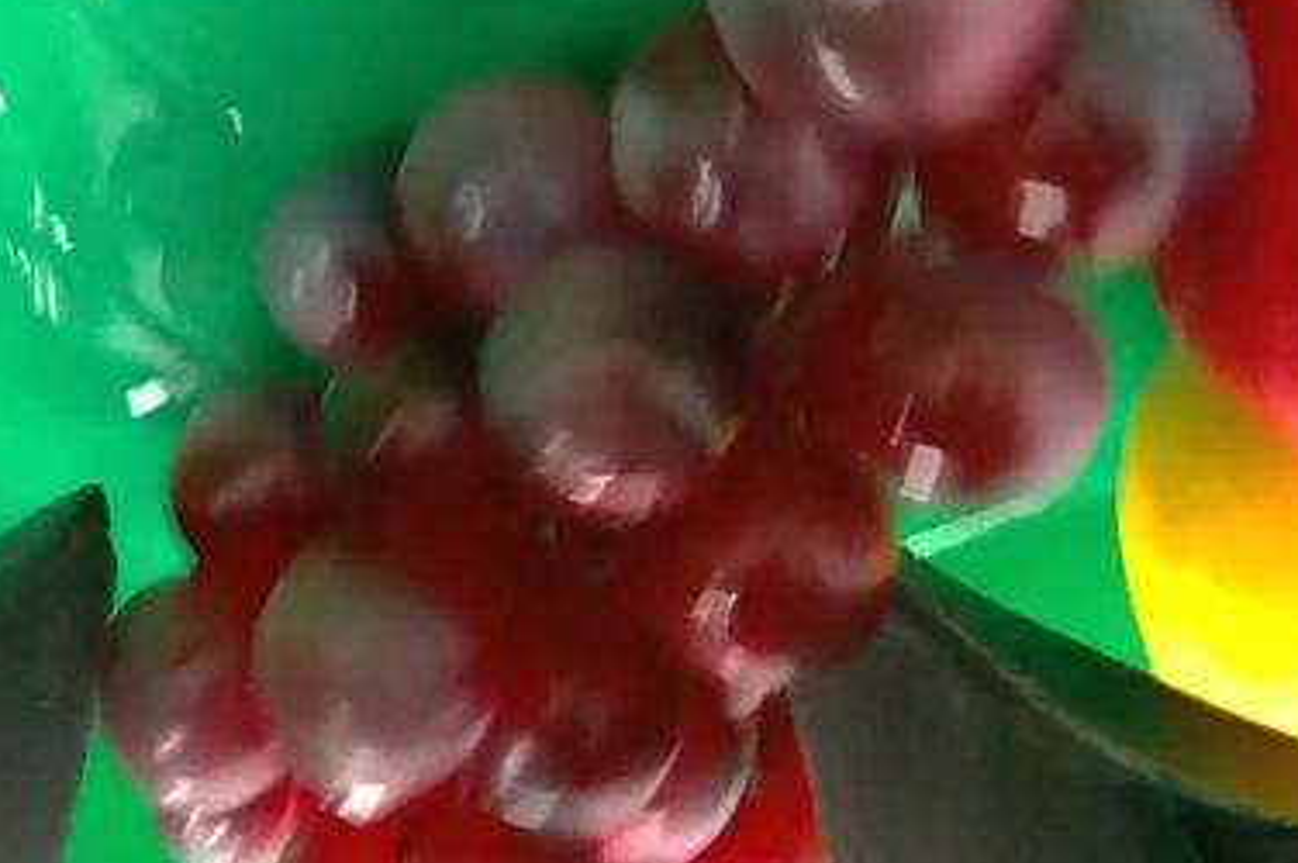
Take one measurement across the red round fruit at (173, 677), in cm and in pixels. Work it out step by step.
Physical span ~ 2.0 cm
Endpoints: (148, 591), (211, 806)
Apparent span = sqrt((211 - 148)**2 + (806 - 591)**2) = 224 px
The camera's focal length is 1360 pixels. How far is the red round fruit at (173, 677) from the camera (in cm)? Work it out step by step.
Depth = focal length * physical span / apparent span = 1360 * 2.0 / 224 = 12.1 cm
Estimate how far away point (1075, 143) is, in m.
0.08
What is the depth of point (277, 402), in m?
0.13
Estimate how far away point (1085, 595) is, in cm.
20.3
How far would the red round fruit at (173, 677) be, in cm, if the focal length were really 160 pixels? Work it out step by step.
Depth = focal length * physical span / apparent span = 160 * 2.0 / 224 = 1.4 cm
